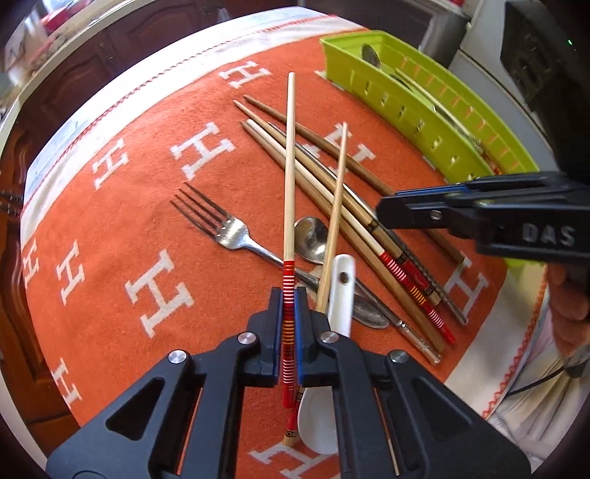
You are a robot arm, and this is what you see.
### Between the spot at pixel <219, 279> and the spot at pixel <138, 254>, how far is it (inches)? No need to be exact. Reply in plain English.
Roughly 3 inches.

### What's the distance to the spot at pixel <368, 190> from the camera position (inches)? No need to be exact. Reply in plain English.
Roughly 6 inches.

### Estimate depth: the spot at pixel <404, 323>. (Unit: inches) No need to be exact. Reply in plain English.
The camera is 5 inches from the spot at pixel <404, 323>.

